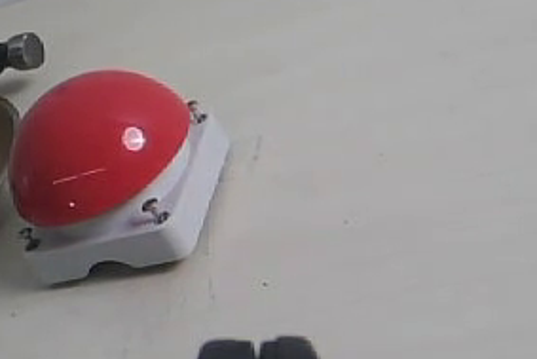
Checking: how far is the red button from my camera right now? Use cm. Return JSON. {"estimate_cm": 41.1}
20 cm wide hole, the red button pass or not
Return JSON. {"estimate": true}
